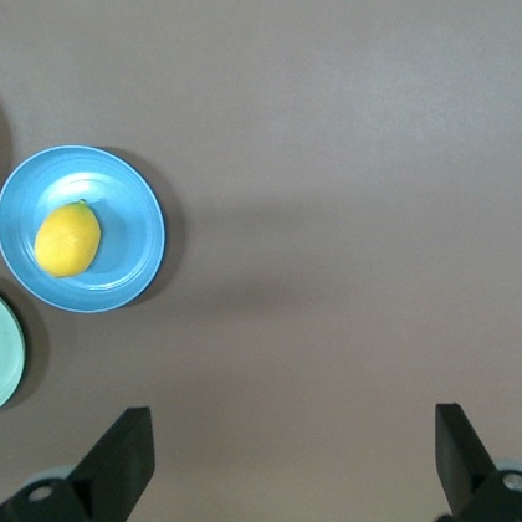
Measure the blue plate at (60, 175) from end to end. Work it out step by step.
Actual span ≈ 19.6 cm
Endpoints: (18, 166), (142, 290)
Span in the image = √((142 − 18)² + (290 − 166)²) = 175 px
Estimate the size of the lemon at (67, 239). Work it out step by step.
Actual span ≈ 7.9 cm
Endpoints: (67, 204), (67, 276)
Span in the image = 276 − 204 = 72 px
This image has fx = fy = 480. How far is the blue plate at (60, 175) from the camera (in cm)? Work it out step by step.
Distance from the camera = focal length × actual span ÷ span in the image = 480 × 19.6 ÷ 175 = 53.8 cm
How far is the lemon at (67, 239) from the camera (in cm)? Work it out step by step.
Distance from the camera = focal length × actual span ÷ span in the image = 480 × 7.9 ÷ 72 = 52.7 cm
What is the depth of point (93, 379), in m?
0.613
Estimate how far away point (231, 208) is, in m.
0.574
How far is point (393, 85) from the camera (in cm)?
54.7
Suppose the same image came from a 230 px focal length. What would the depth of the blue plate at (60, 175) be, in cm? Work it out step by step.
Distance from the camera = focal length × actual span ÷ span in the image = 230 × 19.6 ÷ 175 = 25.8 cm
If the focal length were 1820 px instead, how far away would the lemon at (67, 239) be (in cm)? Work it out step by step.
Distance from the camera = focal length × actual span ÷ span in the image = 1820 × 7.9 ÷ 72 = 199.7 cm
